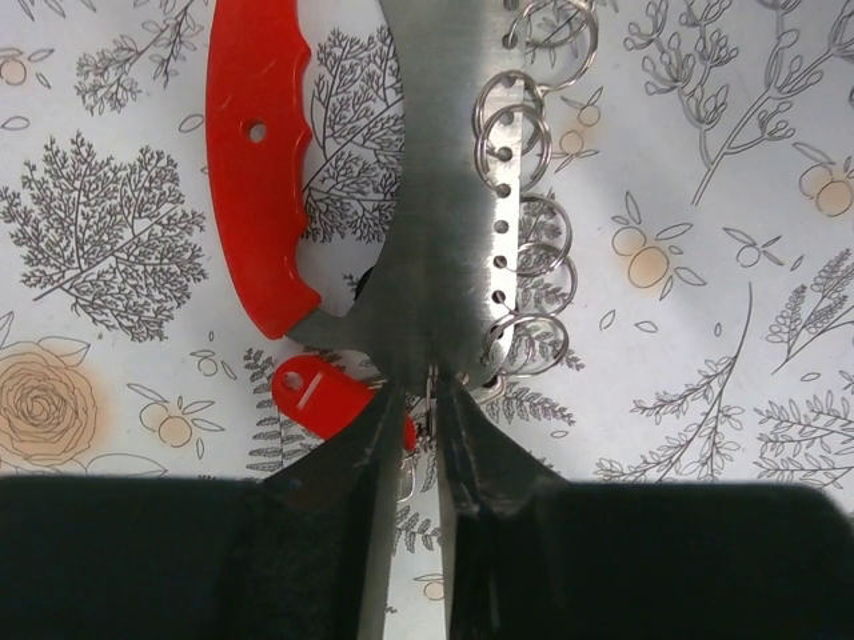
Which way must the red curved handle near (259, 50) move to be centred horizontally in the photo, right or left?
Right.
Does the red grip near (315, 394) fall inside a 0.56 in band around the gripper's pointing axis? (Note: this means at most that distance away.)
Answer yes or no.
No.
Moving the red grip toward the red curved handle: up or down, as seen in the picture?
Up.
